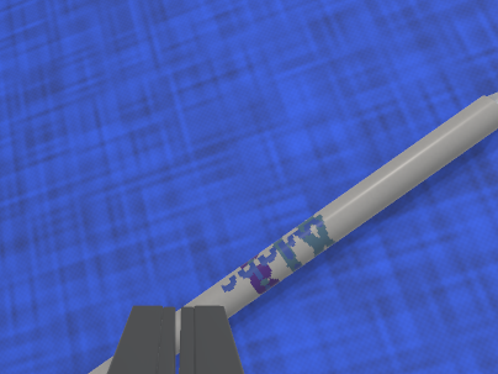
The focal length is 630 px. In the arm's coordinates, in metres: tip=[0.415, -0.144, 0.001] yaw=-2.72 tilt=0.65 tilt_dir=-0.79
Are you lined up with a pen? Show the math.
Pen: at (348, 211)
Spot straight below the gripper: (218, 361)
Error right in the image ≈ 0.030 m
Error up in the image ≈ 0.029 m
Image right, in the arm's axes = (cos(yaw), sin(yaw)) = (cos(-2.72), sin(-2.72)) = (-0.912, -0.409)
Image up, in the arm's axes = (-sin(yaw), cos(yaw)) = (0.409, -0.912)
Move = error right * image right + error up * image up = 0.030 * (-0.912, -0.409) + 0.029 * (0.409, -0.912) = (-0.015, -0.039) m
New position = tip + move = (0.415, -0.144) + (-0.015, -0.039) = (0.400, -0.183) m
Length of the move = sqrt((-0.015)^2 + (-0.039)^2) = 0.042 m
Lined up (within 0.02 m)? 0.042 >= 0.02, so no
